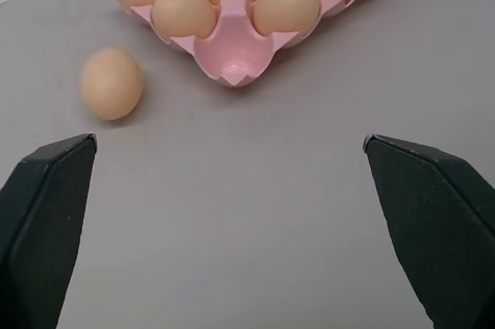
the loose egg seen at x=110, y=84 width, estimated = 3.7 cm.
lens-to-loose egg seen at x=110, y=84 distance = 23.4 cm.
